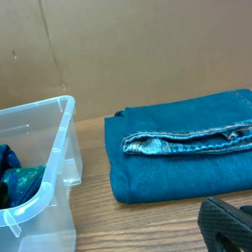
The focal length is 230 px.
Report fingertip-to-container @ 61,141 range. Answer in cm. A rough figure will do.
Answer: 18
